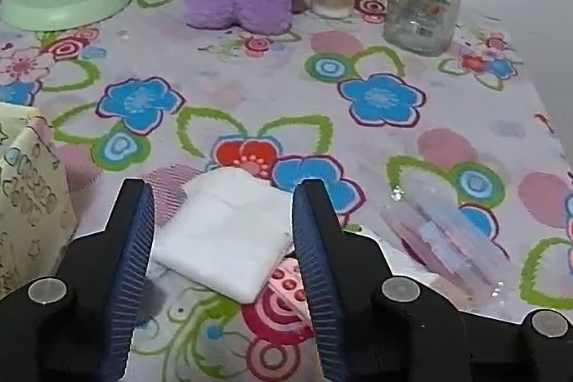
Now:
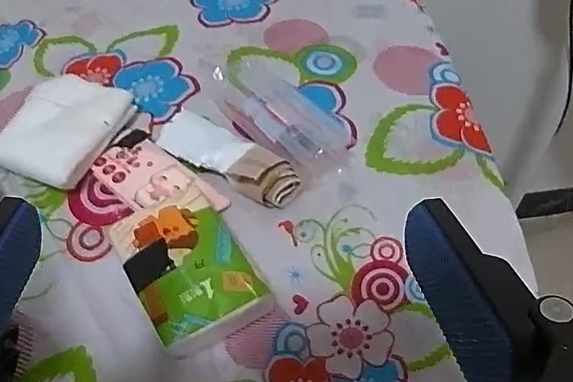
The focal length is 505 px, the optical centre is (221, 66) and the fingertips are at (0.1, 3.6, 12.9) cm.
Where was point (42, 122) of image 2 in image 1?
[213, 223]
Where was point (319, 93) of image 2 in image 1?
[477, 218]
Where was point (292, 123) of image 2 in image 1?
[470, 256]
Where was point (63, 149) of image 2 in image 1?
[244, 261]
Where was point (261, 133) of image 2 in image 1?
[439, 262]
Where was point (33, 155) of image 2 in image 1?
[210, 263]
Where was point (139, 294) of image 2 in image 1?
out of view
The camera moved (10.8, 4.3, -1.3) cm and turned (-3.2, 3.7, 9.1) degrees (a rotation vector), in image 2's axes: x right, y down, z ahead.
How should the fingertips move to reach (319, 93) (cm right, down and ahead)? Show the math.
Match in image 1: (477, 218)
Lens distortion: too large to triangulate
Depth ~ 35.0 cm
Right of the camera = (x - centre x) * depth / focal length = (319 - 221) * 35.0 / 505 = 6.8 cm
Down from the camera = (y - centre y) * depth / focal length = (93 - 66) * 35.0 / 505 = 1.9 cm
From the fingertips = (right, down, depth) - fingertips = (6.8, 1.9, 35.0) - (0.1, 3.6, 12.9) = (6.7, -1.7, 22.1) cm
Between the fingers? no
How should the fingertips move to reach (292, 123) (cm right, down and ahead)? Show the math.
Match in image 1: (470, 256)
Lens distortion: too large to triangulate
Depth ~ 28.8 cm
Right of the camera = (x - centre x) * depth / focal length = (292 - 221) * 28.8 / 505 = 4.0 cm
Down from the camera = (y - centre y) * depth / focal length = (123 - 66) * 28.8 / 505 = 3.3 cm
From the fingertips = (right, down, depth) - fingertips = (4.0, 3.3, 28.8) - (0.1, 3.6, 12.9) = (3.9, -0.3, 15.9) cm
Between the fingers? no
